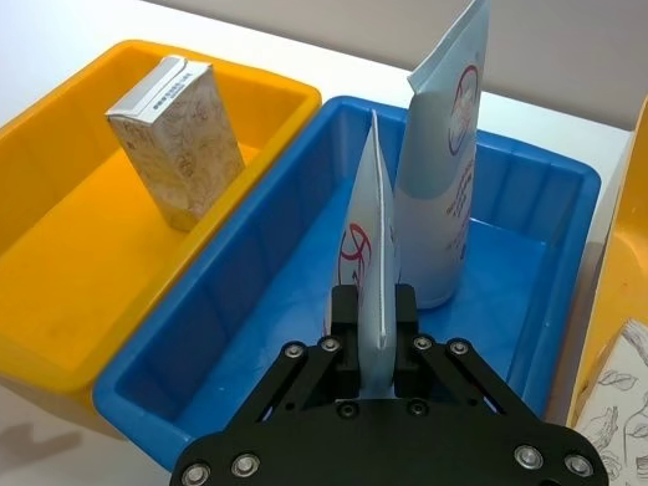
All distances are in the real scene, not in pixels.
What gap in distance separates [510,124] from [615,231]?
0.140m

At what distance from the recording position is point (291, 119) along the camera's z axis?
29.9 centimetres

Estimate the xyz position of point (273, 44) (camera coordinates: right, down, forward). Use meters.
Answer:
(-0.051, -0.202, 0.498)

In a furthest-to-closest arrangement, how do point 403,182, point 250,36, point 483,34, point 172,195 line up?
point 250,36 → point 172,195 → point 403,182 → point 483,34

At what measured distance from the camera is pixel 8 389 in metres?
0.290

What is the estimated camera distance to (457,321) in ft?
0.948

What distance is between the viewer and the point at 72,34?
525 millimetres

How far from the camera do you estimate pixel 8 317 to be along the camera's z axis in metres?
0.306

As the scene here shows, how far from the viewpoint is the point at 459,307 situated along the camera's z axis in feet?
0.967

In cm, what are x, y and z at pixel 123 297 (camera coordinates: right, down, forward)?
(-12.3, 3.4, 30.8)

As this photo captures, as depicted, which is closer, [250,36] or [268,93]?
[268,93]

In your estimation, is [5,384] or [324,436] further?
[5,384]

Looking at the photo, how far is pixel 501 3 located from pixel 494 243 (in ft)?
0.665

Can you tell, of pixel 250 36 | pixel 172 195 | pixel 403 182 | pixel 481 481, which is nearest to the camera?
pixel 481 481

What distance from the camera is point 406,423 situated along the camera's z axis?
0.114 metres

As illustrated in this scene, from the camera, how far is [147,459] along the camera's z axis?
0.261 meters

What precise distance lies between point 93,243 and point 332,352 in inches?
9.66

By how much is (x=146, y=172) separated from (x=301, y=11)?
29.0 cm

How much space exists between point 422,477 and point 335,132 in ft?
0.783

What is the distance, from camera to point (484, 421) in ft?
0.371

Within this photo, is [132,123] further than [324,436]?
Yes

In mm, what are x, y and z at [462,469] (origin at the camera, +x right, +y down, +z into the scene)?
(30, 49, 103)
